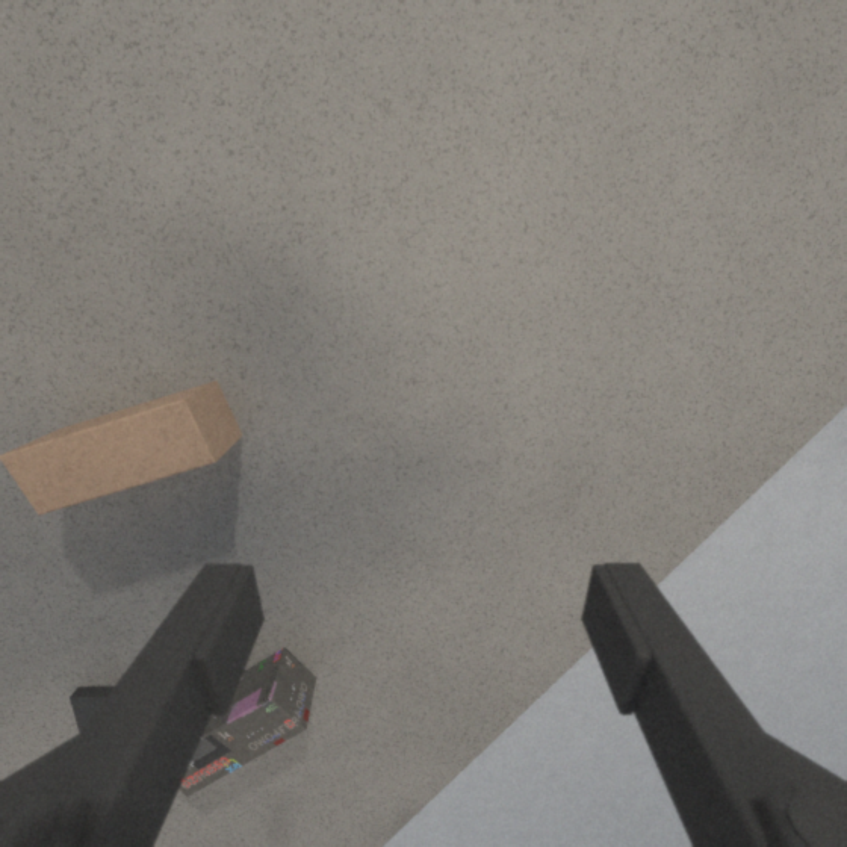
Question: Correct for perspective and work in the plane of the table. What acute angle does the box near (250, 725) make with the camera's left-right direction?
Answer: 34 deg

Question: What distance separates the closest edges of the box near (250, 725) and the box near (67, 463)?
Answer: 12.4 cm

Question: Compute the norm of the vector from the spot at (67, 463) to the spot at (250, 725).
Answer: 15.5 cm

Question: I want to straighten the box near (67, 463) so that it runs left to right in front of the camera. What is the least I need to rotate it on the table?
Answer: 16 deg

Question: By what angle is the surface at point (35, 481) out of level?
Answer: 0 deg

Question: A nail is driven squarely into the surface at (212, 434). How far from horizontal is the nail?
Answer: 0 deg

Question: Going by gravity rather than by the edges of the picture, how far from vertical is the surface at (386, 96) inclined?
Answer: 90 deg

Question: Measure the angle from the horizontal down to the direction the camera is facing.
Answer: 71 deg

